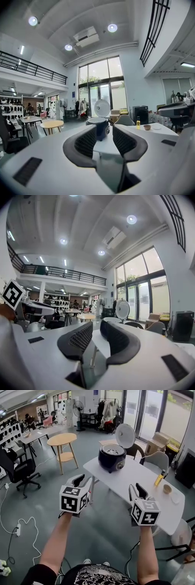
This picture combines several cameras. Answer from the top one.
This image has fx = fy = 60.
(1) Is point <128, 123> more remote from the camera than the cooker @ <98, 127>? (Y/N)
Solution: Y
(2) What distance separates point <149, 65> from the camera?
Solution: 199.2 cm
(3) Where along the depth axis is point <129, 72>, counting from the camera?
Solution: 351.7 cm
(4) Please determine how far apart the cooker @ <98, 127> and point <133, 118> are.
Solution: 269.3 cm
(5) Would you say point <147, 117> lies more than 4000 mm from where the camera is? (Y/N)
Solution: N
